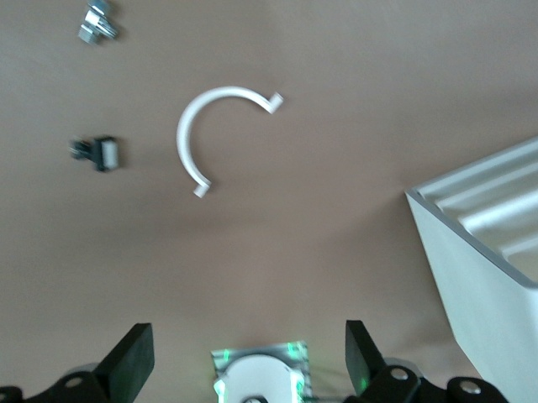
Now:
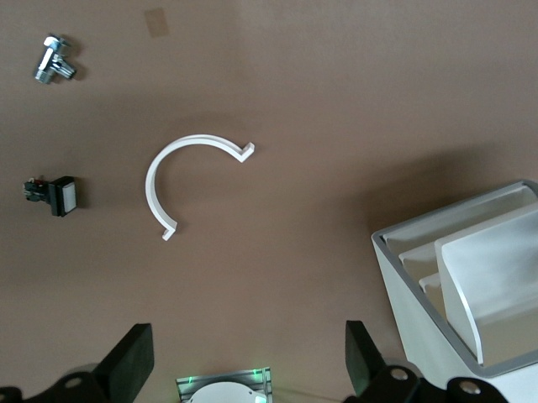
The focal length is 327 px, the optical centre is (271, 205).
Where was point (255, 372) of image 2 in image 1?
[290, 347]
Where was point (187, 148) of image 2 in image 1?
[217, 101]
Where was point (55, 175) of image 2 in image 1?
[98, 133]
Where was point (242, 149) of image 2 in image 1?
[269, 99]
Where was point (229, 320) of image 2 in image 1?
[263, 286]
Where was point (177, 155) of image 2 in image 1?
[209, 109]
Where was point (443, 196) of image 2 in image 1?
[483, 147]
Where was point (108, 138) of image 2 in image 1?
[145, 94]
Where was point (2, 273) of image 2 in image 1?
[52, 233]
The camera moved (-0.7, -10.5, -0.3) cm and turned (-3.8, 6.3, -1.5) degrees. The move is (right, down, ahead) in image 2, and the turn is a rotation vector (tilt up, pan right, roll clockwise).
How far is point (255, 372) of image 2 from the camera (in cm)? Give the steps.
Match in image 1: (290, 347)
Lens distortion: small
Corrected for the turn = (290, 347) rotated by (3.8, -6.3, 1.5) degrees = (251, 322)
Parallax in y = 322 - 372 = -50 px
Pixels from centre = 322 - 205 = 117 px
Depth = (focal length * move down - pixels from centre * move ahead) / parallax = (327 * (-10.5) - 117 * (-0.3)) / (-50) = (-3433.5 - (-35.1)) / (-50) = -3398.4 / (-50) = 68.0 cm
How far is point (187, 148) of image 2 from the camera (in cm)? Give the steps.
Match in image 1: (217, 101)
Lens distortion: small
Corrected for the turn = (217, 101) rotated by (3.8, -6.3, 1.5) degrees = (181, 72)
Parallax in y = 72 - 148 = -76 px
Pixels from centre = 72 - 205 = -133 px
Depth = (focal length * move down - pixels from centre * move ahead) / parallax = (327 * (-10.5) - (-133) * (-0.3)) / (-76) = (-3433.5 - 39.9) / (-76) = -3473.4 / (-76) = 45.7 cm
